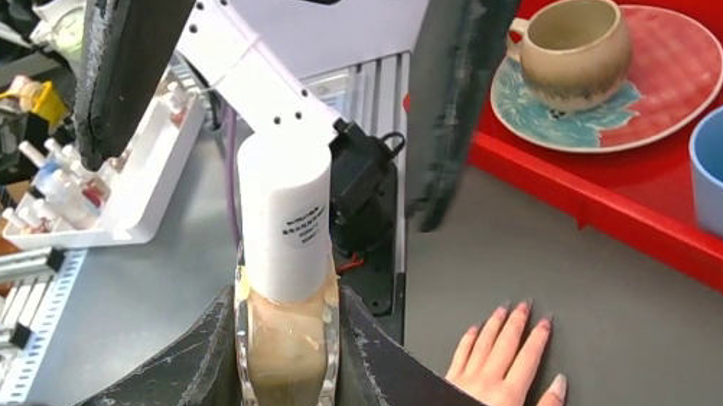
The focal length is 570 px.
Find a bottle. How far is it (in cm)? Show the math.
Pixel: (287, 333)
Edges: (235, 278), (336, 278)
Span in pixels = 336 - 235 = 101 px
Actual span: about 2.0 cm
Depth = focal length * actual span / span in pixels = 570 * 2.0 / 101 = 11.3 cm
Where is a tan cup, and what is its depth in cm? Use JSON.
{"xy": [573, 51], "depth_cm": 52.3}
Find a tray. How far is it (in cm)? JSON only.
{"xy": [589, 191], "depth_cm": 45.6}
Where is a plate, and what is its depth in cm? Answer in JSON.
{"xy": [676, 75], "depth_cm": 56.1}
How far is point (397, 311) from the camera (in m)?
0.55
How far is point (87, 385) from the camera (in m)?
0.66
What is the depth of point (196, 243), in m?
0.73
